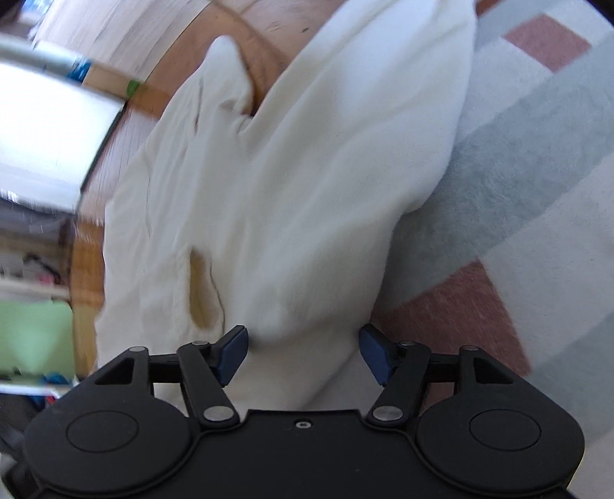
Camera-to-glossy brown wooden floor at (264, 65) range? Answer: 286 mm
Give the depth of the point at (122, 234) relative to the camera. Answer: 466 mm
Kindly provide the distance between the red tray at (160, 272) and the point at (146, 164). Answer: This image doesn't seem to have a red tray in it.
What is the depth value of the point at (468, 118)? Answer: 136 mm
